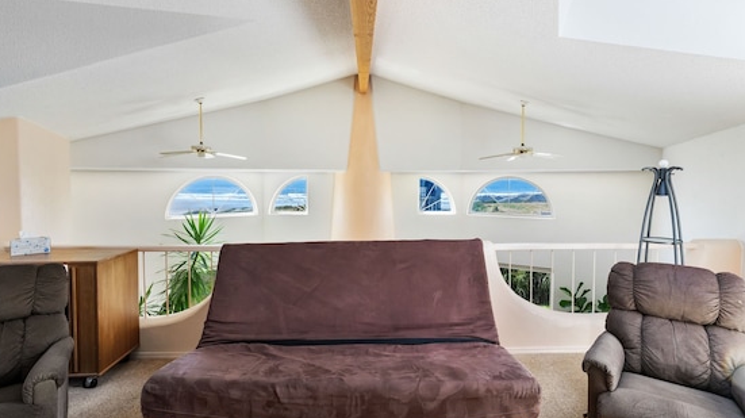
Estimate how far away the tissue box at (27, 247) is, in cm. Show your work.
Endpoints: (9, 247), (50, 244)
Physical span ≈ 30.5 cm
Span in pixels = sqrt((50 - 9)^2 + (247 - 244)^2) = 41 px
Focal length ≈ 380 px
Distance = focal length * physical span / span in pixels = 380 * 30.5 / 41 = 282.7 cm
